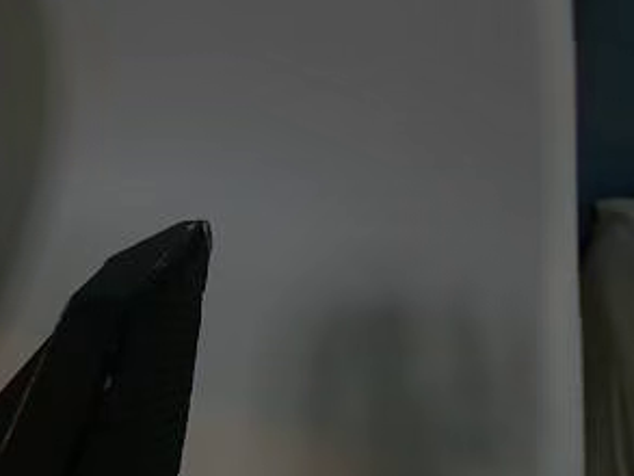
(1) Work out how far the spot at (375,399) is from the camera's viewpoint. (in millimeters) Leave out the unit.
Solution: 448
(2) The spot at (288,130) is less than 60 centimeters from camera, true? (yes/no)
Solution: Yes.
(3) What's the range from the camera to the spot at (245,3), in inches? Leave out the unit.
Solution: 15.9
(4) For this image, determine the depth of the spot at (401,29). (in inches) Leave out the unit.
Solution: 15.5
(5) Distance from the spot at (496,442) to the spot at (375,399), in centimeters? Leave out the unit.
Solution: 6.3
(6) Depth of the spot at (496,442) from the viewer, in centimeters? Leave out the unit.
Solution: 43.6
